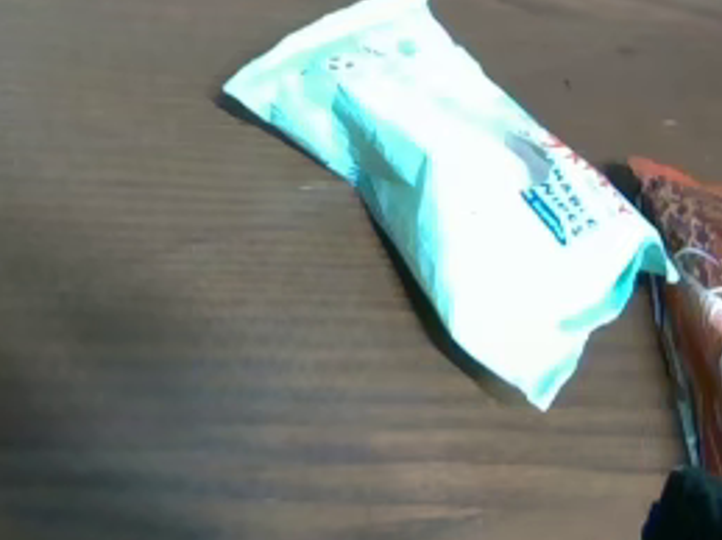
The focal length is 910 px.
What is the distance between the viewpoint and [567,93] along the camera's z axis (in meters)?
0.328

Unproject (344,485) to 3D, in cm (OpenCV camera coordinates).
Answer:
(-0.5, 5.1, 22.3)

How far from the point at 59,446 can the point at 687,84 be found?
0.264m

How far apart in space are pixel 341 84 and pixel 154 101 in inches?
2.22

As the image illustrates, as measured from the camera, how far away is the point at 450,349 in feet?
0.834

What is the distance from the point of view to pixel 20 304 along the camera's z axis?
215mm

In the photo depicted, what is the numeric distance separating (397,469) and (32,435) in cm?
8.8

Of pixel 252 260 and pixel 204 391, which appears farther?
pixel 252 260

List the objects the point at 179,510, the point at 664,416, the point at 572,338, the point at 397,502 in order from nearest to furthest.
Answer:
the point at 179,510, the point at 397,502, the point at 572,338, the point at 664,416

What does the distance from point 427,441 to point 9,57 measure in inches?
6.32

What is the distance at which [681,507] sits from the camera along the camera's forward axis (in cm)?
9.5

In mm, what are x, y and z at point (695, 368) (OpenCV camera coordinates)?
(87, 26, 262)

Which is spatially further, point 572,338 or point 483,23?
point 483,23

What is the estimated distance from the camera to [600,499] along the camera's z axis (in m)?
0.246

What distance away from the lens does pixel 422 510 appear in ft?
0.744

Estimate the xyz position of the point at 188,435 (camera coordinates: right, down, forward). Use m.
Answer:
(-0.041, 0.039, 0.214)

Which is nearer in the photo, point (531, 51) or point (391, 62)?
point (391, 62)

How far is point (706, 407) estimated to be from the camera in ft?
0.842

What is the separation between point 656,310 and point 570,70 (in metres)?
0.098

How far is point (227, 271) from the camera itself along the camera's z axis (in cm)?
24.2

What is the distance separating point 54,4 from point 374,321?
0.461ft

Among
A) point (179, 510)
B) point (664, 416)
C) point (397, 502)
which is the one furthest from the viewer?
point (664, 416)

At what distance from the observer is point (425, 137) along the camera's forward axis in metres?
0.246
